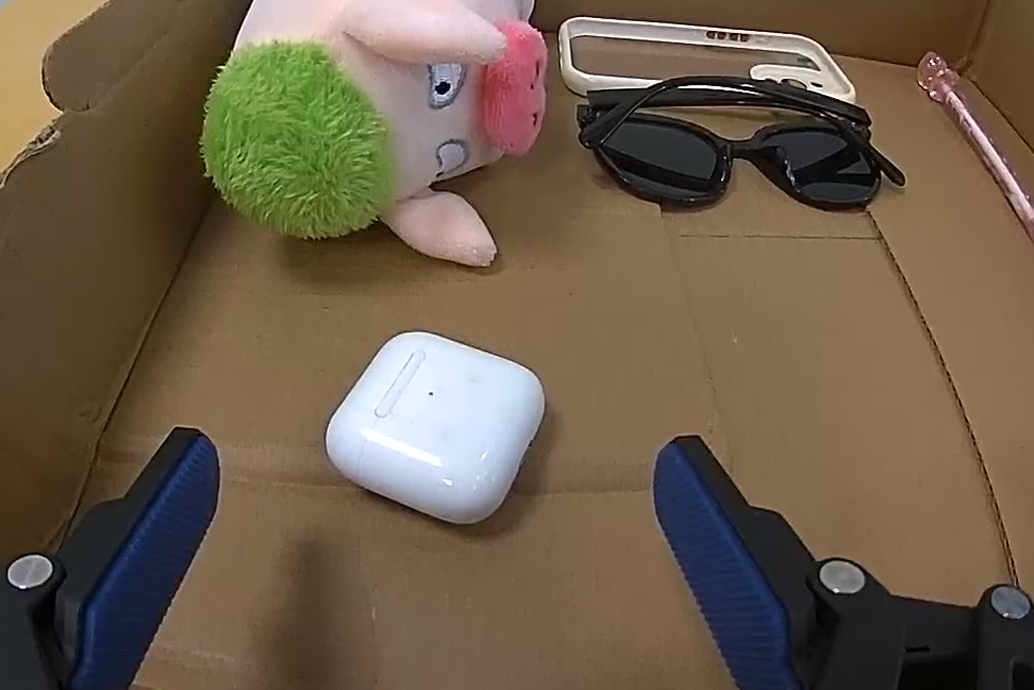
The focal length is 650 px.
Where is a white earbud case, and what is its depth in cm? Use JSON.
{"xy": [438, 424], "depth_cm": 13.2}
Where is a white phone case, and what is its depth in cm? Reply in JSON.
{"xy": [701, 50], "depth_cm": 31.2}
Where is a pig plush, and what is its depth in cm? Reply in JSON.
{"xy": [373, 95], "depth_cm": 16.8}
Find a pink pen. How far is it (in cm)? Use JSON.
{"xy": [990, 150], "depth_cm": 24.1}
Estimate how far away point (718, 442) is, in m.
0.155
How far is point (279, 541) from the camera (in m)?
0.139
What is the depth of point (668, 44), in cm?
31.7
